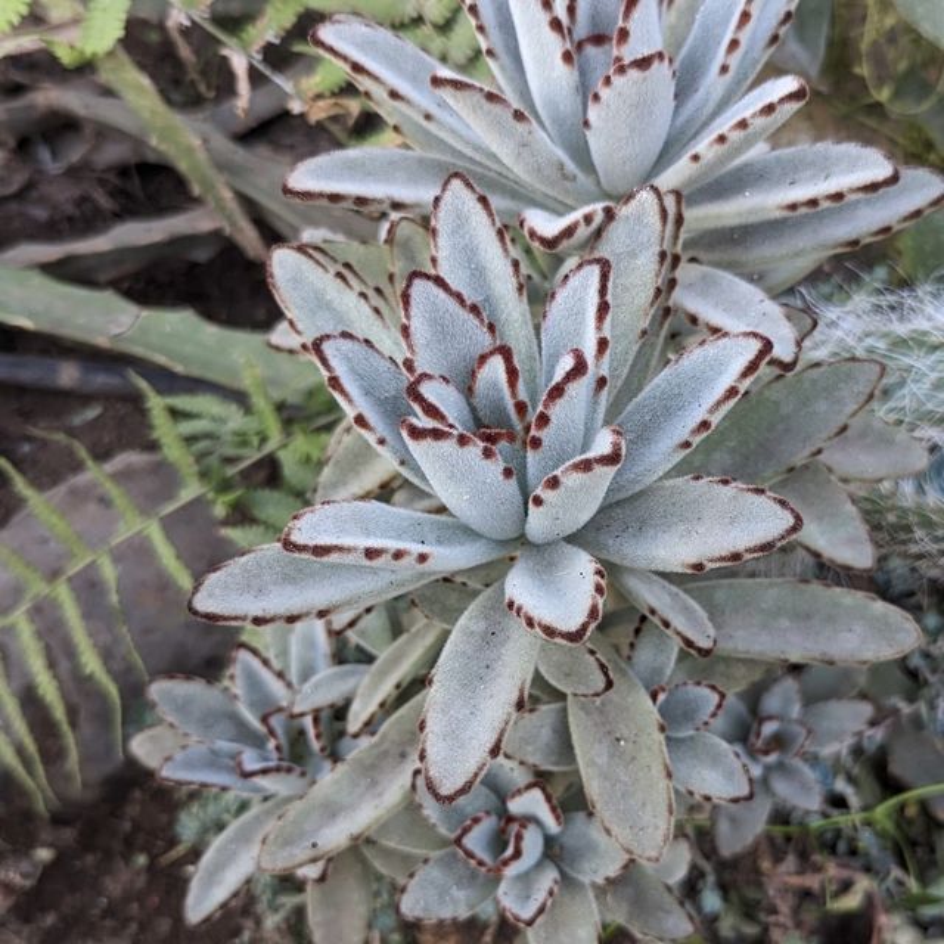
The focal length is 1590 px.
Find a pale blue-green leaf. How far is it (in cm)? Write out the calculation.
Pixel: (294, 589)
Edges: (191, 598), (432, 577)
Apparent size = sqrt((432 - 191)**2 + (598 - 577)**2) = 242 px
Actual size ~ 5.2 cm
Depth = focal length * actual size / apparent size = 1590 * 5.2 / 242 = 34.2 cm
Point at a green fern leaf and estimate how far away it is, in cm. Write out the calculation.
Pixel: (47, 692)
Edges: (21, 615), (80, 785)
Apparent size = sqrt((80 - 21)**2 + (785 - 615)**2) = 180 px
Actual size ~ 5.6 cm
Depth = focal length * actual size / apparent size = 1590 * 5.6 / 180 = 49.5 cm
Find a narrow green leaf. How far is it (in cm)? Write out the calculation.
Pixel: (180, 148)
Edges: (108, 53), (264, 257)
Apparent size = sqrt((264 - 108)**2 + (257 - 53)**2) = 257 px
Actual size ~ 9.2 cm
Depth = focal length * actual size / apparent size = 1590 * 9.2 / 257 = 56.9 cm
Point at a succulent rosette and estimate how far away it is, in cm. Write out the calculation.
Pixel: (564, 493)
Edges: (275, 286), (882, 658)
Apparent size = sqrt((882 - 275)**2 + (658 - 286)**2) = 712 px
Actual size ~ 15.5 cm
Depth = focal length * actual size / apparent size = 1590 * 15.5 / 712 = 34.6 cm
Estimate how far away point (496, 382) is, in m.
0.34
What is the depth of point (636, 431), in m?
0.35
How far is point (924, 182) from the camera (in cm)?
38.3
